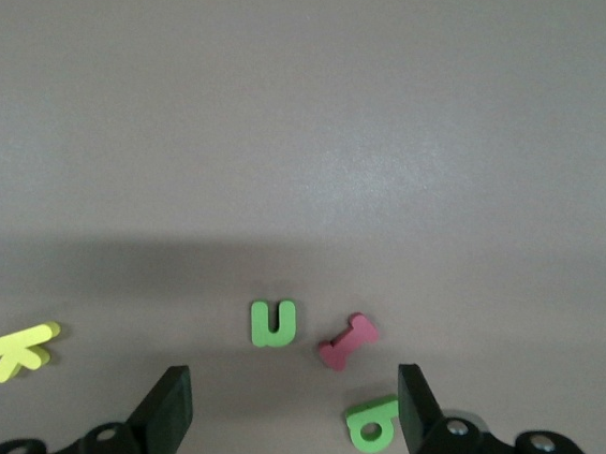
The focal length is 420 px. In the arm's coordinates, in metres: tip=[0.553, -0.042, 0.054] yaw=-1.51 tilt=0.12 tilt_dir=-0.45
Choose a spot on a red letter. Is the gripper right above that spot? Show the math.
Red letter: pixel (349, 341)
Going straight down, the gripper lands at: (294, 338)
Gap right in the image: about 0.029 m
Gap up in the image: about -0.002 m
Image right, in the arm's axes = (cos(yaw), sin(yaw)) = (cos(-1.51), sin(-1.51)) = (0.061, -0.998)
Image up, in the arm's axes = (-sin(yaw), cos(yaw)) = (0.998, 0.061)
Move = gap right * image right + gap up * image up = 0.029 * (0.061, -0.998) + (-0.002) * (0.998, 0.061) = (0.000, -0.029) m
Goal = tip + move = (0.553, -0.042) + (0.000, -0.029) = (0.553, -0.071) m
Length of the move = sqrt(0.000^2 + (-0.029)^2) = 0.029 m
Lined up (within 0.02 m)? 0.029 >= 0.02, so no
